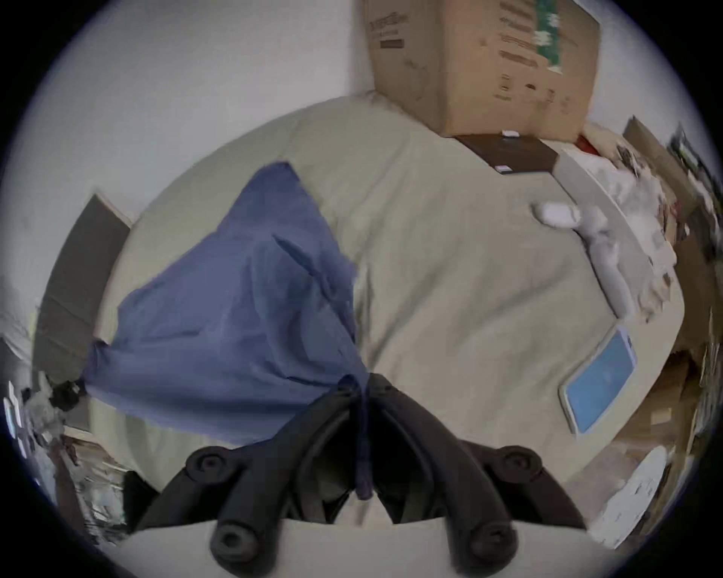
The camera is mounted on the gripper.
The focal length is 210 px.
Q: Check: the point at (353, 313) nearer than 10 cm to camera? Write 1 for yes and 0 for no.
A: 0
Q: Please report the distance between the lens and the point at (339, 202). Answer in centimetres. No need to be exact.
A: 30 cm
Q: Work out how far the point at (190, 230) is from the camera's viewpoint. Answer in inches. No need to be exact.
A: 15 in
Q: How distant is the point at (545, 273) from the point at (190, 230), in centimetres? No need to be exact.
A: 66 cm
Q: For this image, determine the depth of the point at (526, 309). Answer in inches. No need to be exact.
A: 7 in
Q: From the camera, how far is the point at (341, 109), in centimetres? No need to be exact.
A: 53 cm
